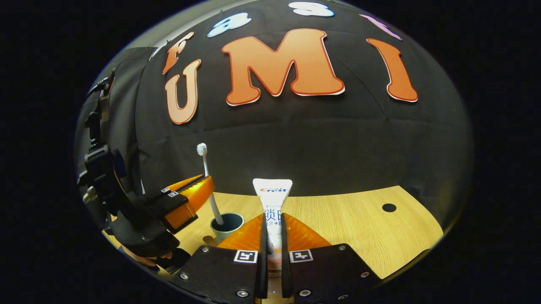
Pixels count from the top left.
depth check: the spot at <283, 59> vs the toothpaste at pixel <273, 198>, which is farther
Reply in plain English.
Of the spot at <283, 59> and the toothpaste at pixel <273, 198>, the camera is farther from the spot at <283, 59>.
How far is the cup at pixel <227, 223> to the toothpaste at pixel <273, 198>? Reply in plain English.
Measured in 3D, the distance from the cup at pixel <227, 223> to the toothpaste at pixel <273, 198> is 177 millimetres.
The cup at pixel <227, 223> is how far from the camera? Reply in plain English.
The z-distance from the camera to the cup at pixel <227, 223> is 248 millimetres.
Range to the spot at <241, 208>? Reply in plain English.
The z-distance from the camera to the spot at <241, 208> is 415 millimetres.
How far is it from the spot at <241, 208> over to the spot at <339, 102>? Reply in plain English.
The spot at <339, 102> lies at a distance from the spot at <241, 208> of about 466 millimetres.
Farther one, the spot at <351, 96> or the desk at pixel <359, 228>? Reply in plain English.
Depth comparison of the spot at <351, 96> and the desk at pixel <359, 228>: the farther is the spot at <351, 96>.
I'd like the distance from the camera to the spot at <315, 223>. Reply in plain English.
In this image, the depth of the spot at <315, 223> is roughly 301 millimetres.
